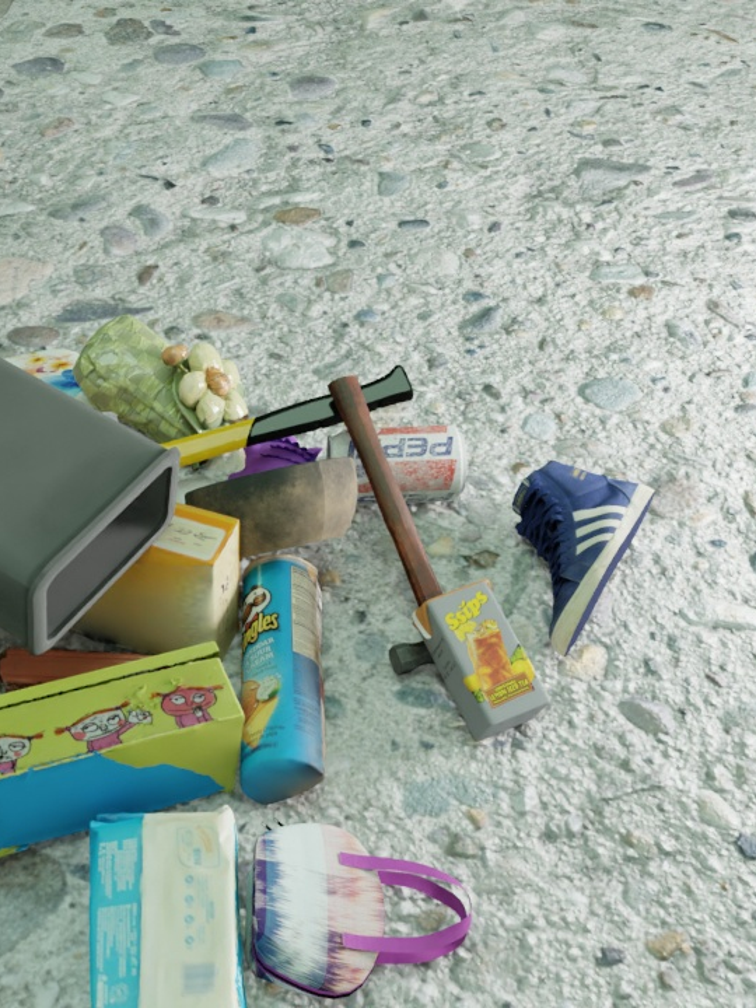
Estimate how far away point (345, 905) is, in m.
0.943
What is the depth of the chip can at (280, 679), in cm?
112.3
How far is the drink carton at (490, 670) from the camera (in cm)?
112.9
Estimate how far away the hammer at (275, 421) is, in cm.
129.3
